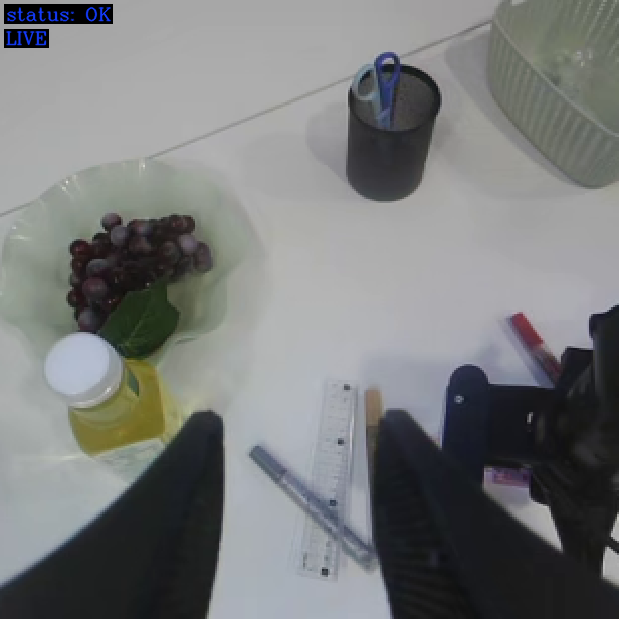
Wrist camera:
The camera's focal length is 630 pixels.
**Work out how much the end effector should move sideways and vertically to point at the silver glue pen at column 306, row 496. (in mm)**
Right 10 mm; down 263 mm

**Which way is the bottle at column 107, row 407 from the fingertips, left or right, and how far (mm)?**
Left 110 mm

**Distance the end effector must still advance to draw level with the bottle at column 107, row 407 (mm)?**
Approx. 222 mm

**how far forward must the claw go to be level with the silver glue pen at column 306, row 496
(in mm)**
Approx. 312 mm

